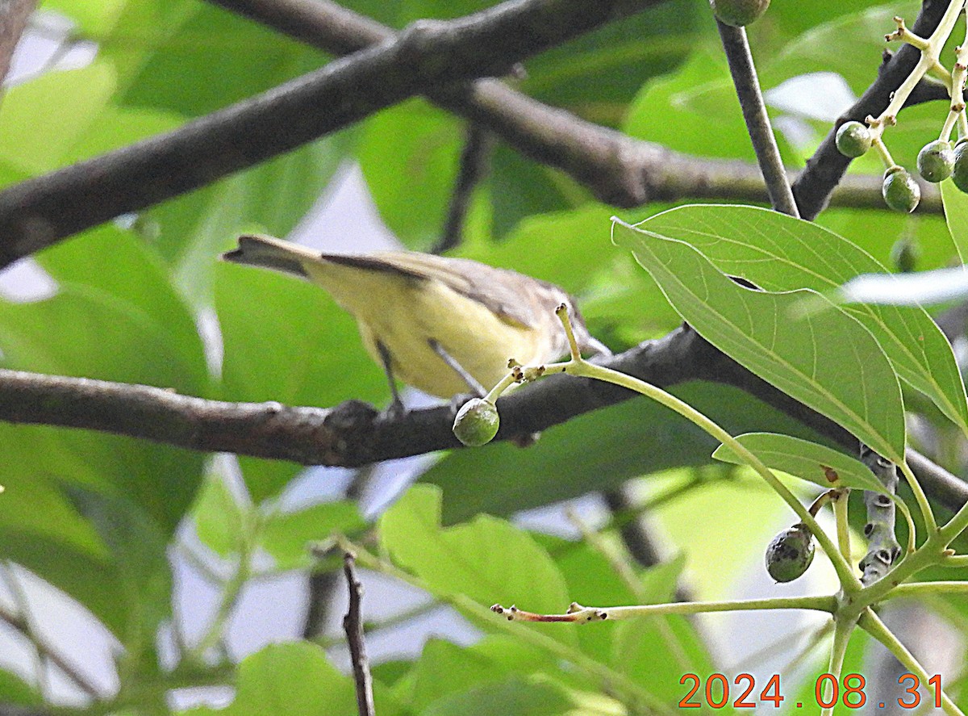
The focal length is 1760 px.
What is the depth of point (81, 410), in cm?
58.6
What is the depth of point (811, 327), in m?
0.474
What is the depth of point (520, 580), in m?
0.690
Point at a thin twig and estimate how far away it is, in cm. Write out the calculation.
Location: (757, 119)
Edge pixels: (724, 23), (790, 215)
Apparent size = √((790 − 724)² + (215 − 23)²) = 203 px
Physical size ≈ 5.9 cm
Depth = focal length × physical size ÷ apparent size = 1760 × 5.9 ÷ 203 = 51.2 cm
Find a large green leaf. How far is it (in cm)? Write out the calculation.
Location: (781, 339)
Edge pixels: (615, 228), (903, 420)
Apparent size = √((903 − 615)² + (420 − 228)²) = 346 px
Physical size ≈ 9.4 cm
Depth = focal length × physical size ÷ apparent size = 1760 × 9.4 ÷ 346 = 47.8 cm
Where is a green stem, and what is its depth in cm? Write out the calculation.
Location: (726, 440)
Edge pixels: (569, 329), (860, 582)
Apparent size = √((860 − 569)² + (582 − 329)²) = 386 px
Physical size ≈ 10.5 cm
Depth = focal length × physical size ÷ apparent size = 1760 × 10.5 ÷ 386 = 47.9 cm
